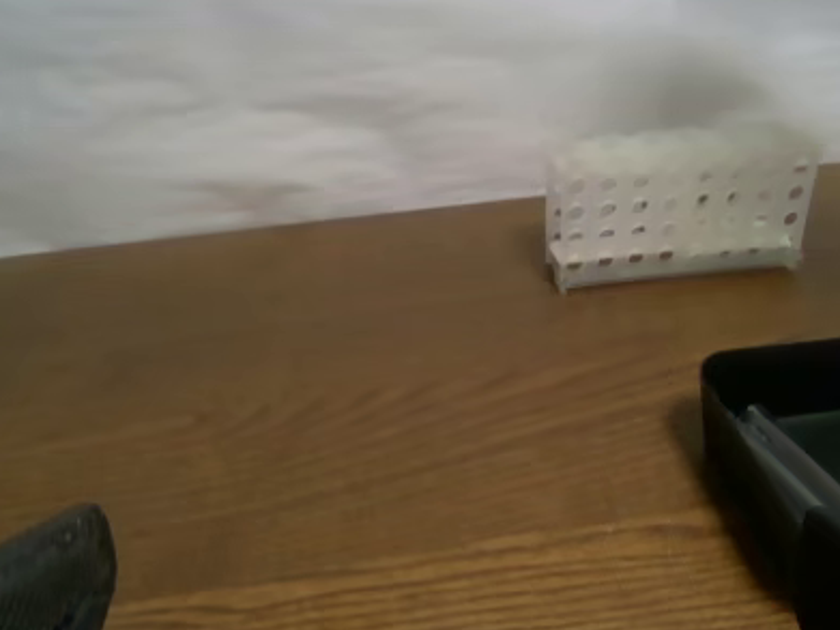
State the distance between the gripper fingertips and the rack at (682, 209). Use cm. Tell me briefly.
Roughly 42.2cm.

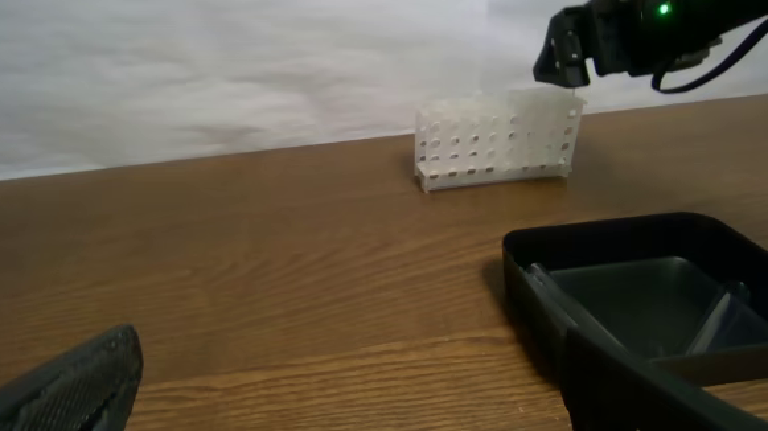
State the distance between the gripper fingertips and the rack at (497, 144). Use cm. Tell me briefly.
Roughly 42.6cm.

